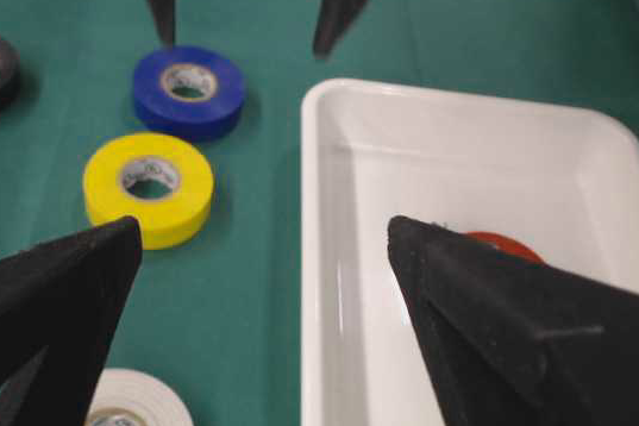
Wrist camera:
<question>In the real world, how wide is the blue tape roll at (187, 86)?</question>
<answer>It measures about 7.1 cm.</answer>
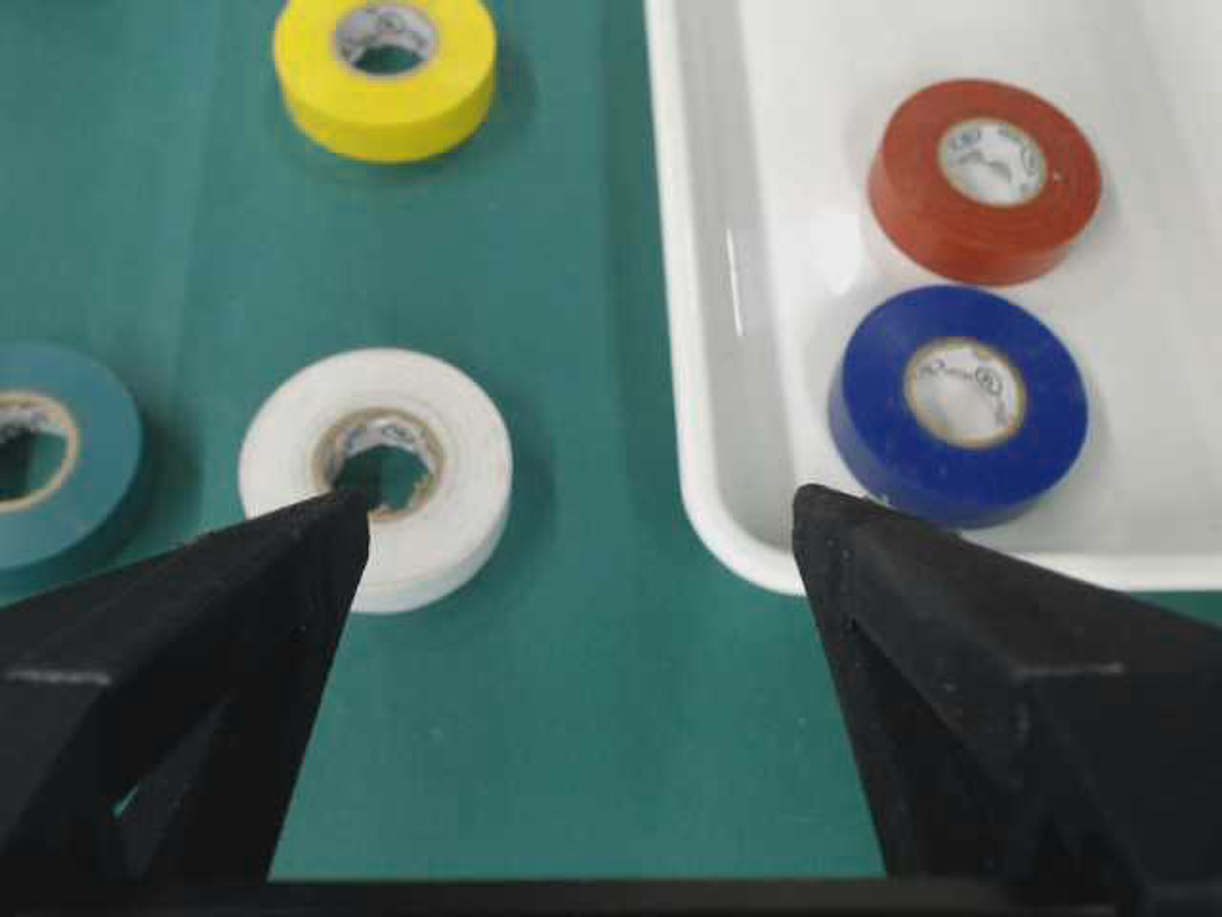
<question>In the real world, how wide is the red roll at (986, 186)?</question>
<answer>It measures about 6.9 cm.</answer>
